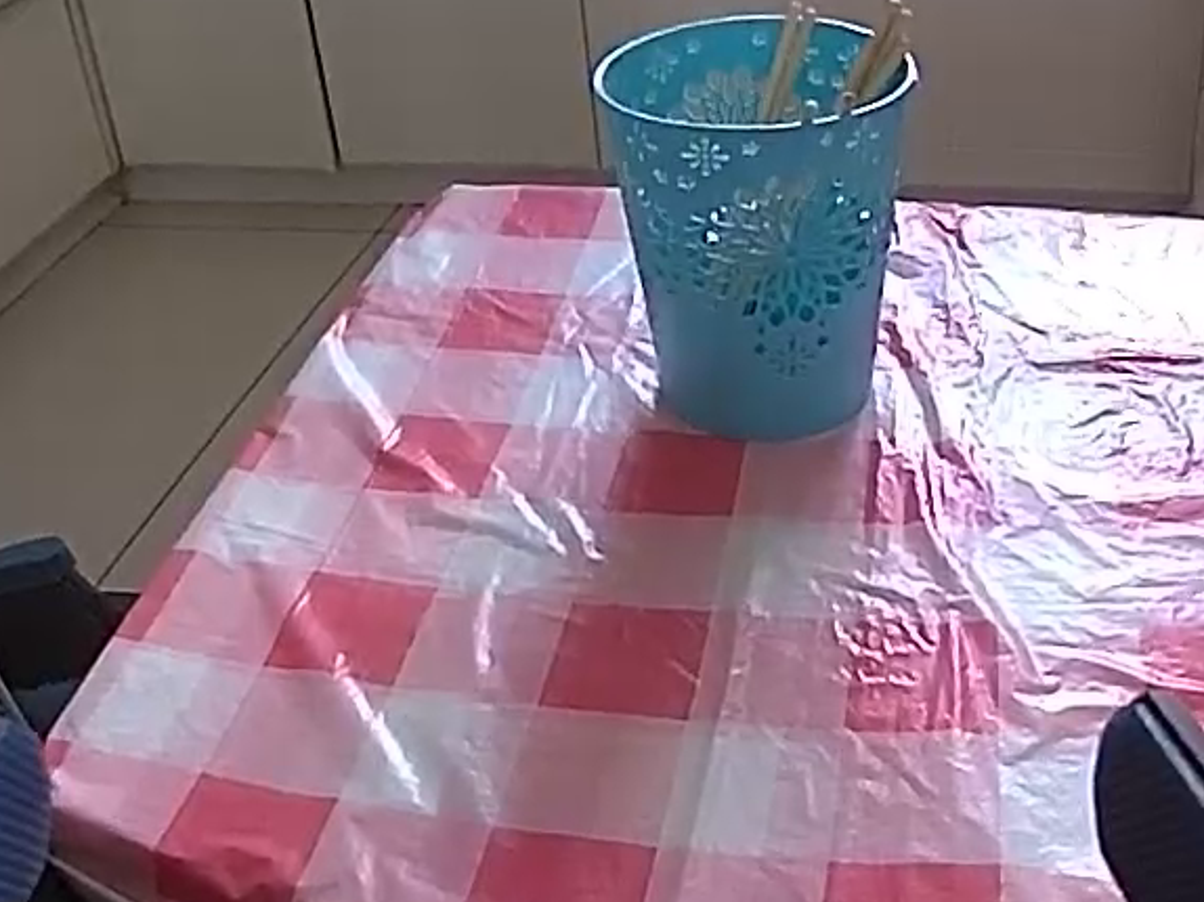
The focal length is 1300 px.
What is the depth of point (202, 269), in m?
1.69
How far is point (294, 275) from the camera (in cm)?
165.3
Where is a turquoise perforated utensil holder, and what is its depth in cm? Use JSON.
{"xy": [760, 225], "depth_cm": 50.8}
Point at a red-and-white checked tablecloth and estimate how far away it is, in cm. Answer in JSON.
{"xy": [745, 634], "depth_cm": 47.6}
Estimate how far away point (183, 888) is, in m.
0.40
